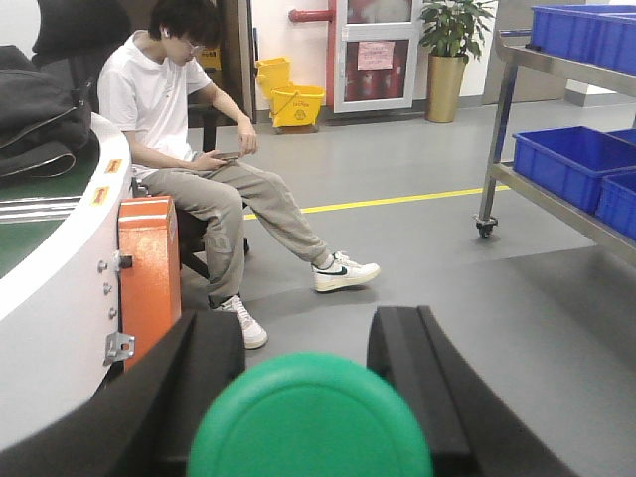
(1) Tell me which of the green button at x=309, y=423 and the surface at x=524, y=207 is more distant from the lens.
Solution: surface at x=524, y=207
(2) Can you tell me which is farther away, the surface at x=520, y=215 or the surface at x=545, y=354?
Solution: surface at x=520, y=215
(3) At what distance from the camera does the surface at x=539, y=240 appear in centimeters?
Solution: 237
